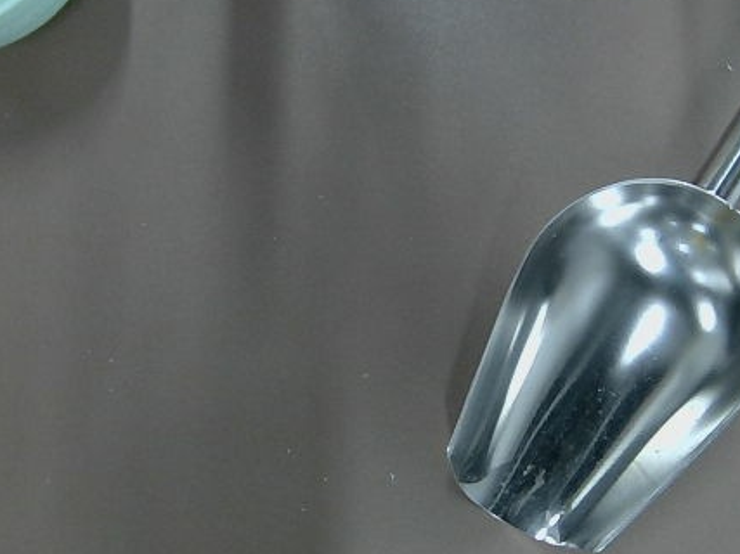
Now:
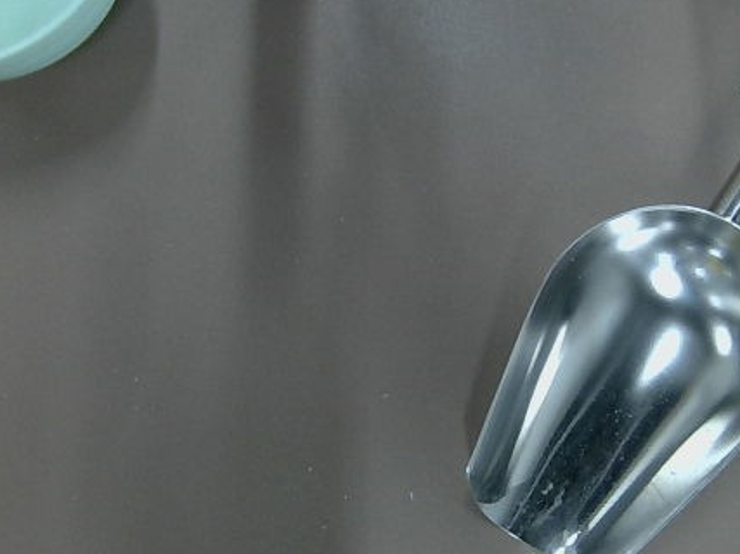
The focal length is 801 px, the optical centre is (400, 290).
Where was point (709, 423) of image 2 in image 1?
[693, 400]
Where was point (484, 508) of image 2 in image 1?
[465, 488]
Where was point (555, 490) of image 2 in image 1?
[536, 470]
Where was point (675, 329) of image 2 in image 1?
[658, 305]
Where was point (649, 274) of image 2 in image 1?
[632, 249]
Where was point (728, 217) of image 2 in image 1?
[712, 190]
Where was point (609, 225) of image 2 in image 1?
[591, 200]
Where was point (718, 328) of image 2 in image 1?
[702, 303]
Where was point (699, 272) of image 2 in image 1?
[682, 248]
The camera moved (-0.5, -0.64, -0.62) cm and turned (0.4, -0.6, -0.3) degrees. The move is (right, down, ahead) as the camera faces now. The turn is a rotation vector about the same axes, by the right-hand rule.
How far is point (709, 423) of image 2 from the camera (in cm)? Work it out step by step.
Match in image 1: (693, 400)
Lens distortion: small
Without the rotation = (693, 400) rotated by (-0.4, 0.6, 0.3) degrees = (702, 408)
Shift in y = 408 − 423 = -15 px
Pixels from centre = 408 − 290 = 118 px
Depth = (focal length × move down − pixels from centre × move ahead) / shift = (801 × (-0.64) − 118 × (-0.62)) / (-15) = (-512.64 − (-73.16)) / (-15) = -439.48 / (-15) = 29.3 cm
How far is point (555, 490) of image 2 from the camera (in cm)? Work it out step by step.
Match in image 1: (536, 470)
Lens distortion: small
Without the rotation = (536, 470) rotated by (-0.4, 0.6, 0.3) degrees = (544, 477)
Shift in y = 477 − 490 = -13 px
Pixels from centre = 477 − 290 = 187 px
Depth = (focal length × move down − pixels from centre × move ahead) / shift = (801 × (-0.64) − 187 × (-0.62)) / (-13) = (-512.64 − (-115.94)) / (-13) = -396.7 / (-13) = 30.5 cm
